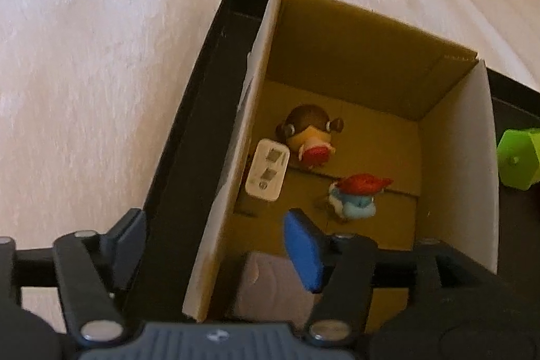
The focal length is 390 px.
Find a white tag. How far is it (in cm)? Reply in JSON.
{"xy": [268, 168], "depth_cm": 22.3}
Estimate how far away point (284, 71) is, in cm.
29.1
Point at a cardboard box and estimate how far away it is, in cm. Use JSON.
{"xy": [461, 142], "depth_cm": 22.6}
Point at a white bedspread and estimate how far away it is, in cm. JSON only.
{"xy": [12, 11], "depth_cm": 33.9}
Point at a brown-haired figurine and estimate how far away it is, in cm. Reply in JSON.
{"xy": [307, 134], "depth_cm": 25.4}
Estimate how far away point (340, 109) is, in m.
0.297
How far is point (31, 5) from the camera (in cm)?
34.4
